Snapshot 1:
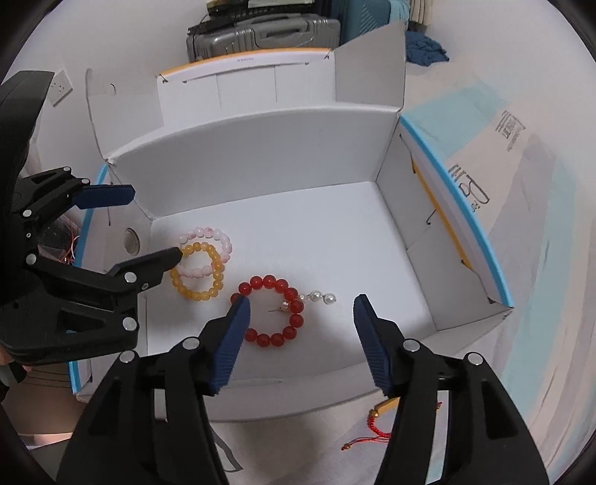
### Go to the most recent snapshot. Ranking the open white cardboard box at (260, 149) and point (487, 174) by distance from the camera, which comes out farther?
point (487, 174)

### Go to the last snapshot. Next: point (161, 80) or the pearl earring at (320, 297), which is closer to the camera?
the pearl earring at (320, 297)

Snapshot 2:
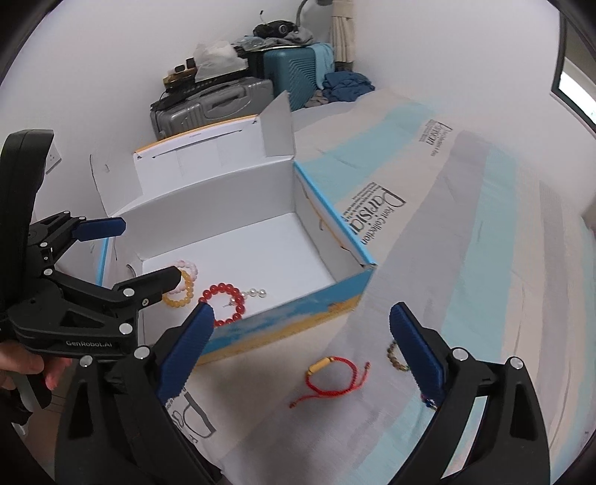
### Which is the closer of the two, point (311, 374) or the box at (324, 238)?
point (311, 374)

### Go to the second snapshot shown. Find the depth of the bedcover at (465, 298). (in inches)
13.4 inches

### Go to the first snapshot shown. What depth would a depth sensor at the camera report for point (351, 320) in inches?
8.9 inches

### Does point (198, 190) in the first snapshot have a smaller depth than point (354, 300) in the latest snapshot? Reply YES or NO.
YES

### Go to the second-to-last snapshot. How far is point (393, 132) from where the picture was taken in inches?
9.2 inches

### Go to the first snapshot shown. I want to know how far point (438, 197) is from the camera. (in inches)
7.4 inches

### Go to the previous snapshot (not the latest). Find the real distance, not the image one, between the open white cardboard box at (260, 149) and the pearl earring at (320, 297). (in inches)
6.7 inches

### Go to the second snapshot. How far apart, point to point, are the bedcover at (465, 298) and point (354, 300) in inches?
9.4 inches

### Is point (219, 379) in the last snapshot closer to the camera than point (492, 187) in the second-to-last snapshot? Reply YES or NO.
YES

